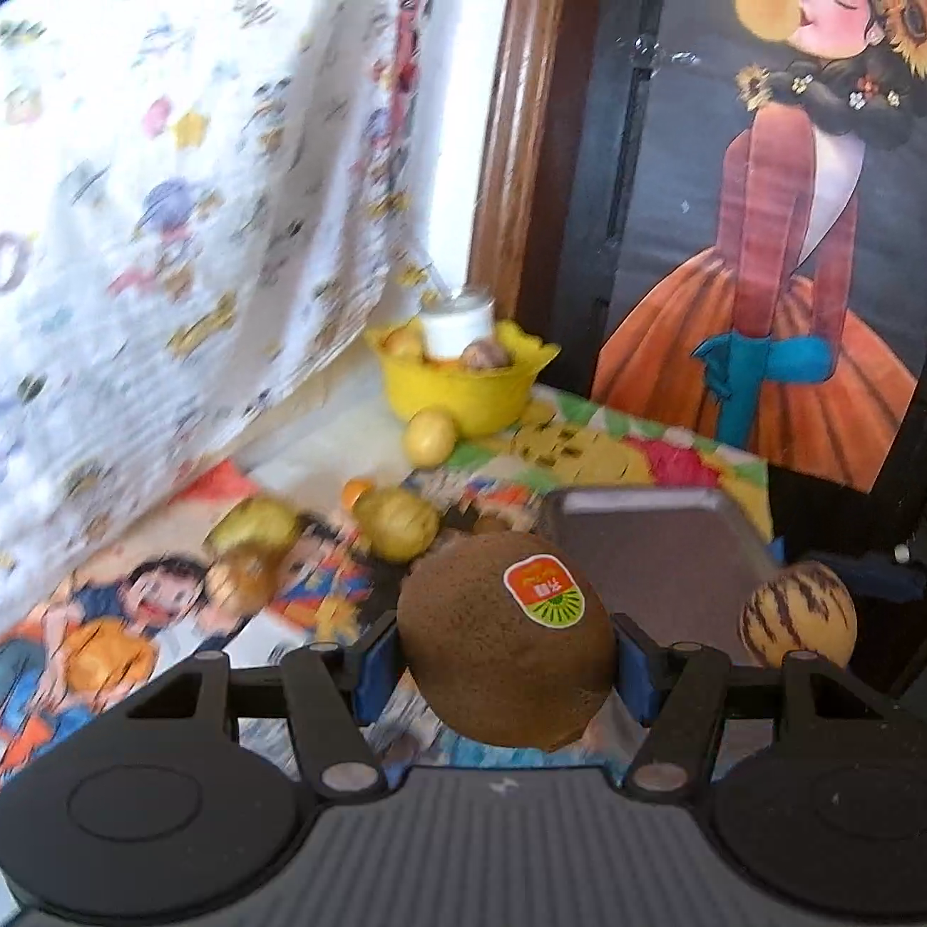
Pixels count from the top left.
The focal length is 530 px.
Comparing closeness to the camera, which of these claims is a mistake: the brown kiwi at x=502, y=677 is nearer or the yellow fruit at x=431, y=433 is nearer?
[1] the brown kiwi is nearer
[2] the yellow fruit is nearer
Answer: [2]
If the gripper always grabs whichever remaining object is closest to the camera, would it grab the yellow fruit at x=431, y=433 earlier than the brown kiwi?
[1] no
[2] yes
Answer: [1]
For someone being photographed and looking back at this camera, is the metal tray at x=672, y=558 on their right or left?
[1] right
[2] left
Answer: [2]
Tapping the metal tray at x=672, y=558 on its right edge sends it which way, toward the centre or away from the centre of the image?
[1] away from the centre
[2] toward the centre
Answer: [2]
